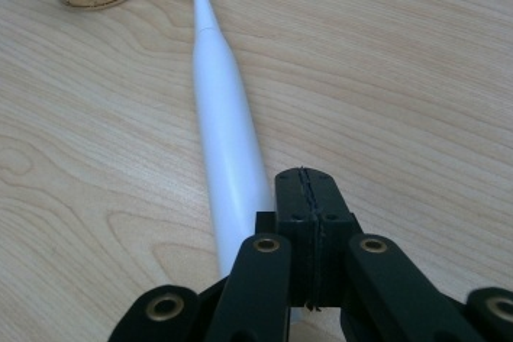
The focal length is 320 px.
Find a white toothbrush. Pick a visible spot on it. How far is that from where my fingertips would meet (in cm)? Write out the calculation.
Where the fingertips would meet: at (299, 192), depth ≈ 11.2 cm
White toothbrush: at (229, 157), depth ≈ 13.6 cm
Forward = object depth − fingertip depth = 13.6 − 11.2 = 2.4 cm
Right of the fingertips ≈ -2.8 cm
Down from the fingertips ≈ -1.4 cm
Distance = √(forward² + right² + down²) = √(2.4² + (-2.8)² + (-1.4)²) = 3.9 cm
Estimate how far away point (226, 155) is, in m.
0.136
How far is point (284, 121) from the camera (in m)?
0.160
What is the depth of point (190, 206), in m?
0.142
